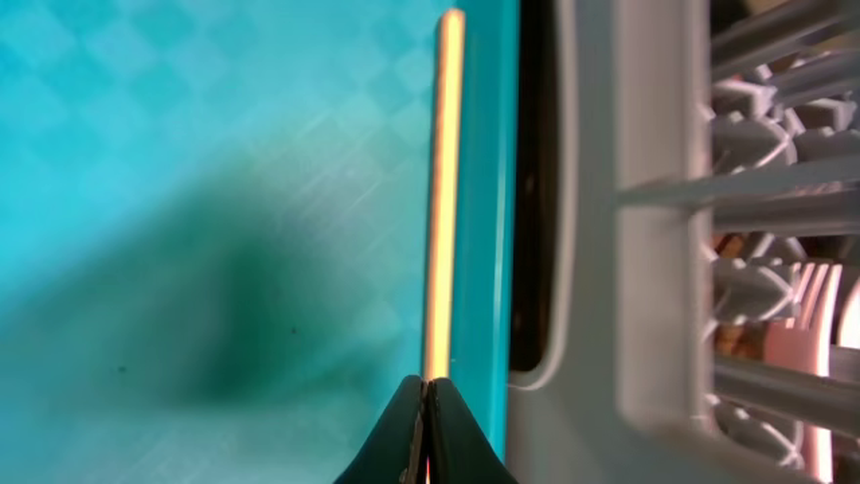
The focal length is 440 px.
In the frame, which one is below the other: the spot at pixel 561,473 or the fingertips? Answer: the spot at pixel 561,473
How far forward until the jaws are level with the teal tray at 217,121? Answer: 5.2 cm
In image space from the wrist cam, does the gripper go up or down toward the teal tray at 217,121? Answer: up
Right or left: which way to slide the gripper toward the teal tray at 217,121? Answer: left
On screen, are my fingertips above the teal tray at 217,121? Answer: no
